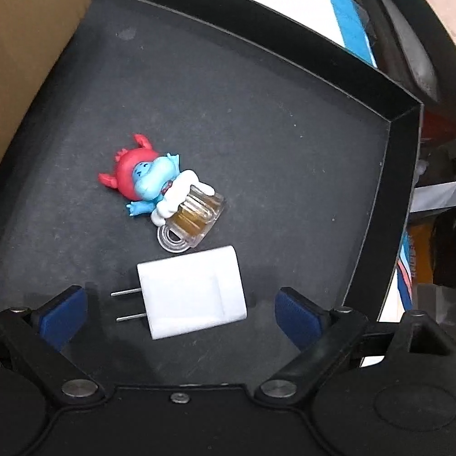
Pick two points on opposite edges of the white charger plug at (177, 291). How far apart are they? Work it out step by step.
Physical size ~ 3.4 cm
Edge pixels: (171, 258), (186, 332)
Size in the image = sqrt((186 - 171)**2 + (332 - 258)**2) = 76 px
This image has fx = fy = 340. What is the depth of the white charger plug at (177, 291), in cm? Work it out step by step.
Distance from the camera = focal length * physical size / size in the image = 340 * 3.4 / 76 = 15.2 cm
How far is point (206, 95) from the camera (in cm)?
17.9
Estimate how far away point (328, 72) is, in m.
0.184
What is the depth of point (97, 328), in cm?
15.6
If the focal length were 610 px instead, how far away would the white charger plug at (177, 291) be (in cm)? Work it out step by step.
Distance from the camera = focal length * physical size / size in the image = 610 * 3.4 / 76 = 27.3 cm
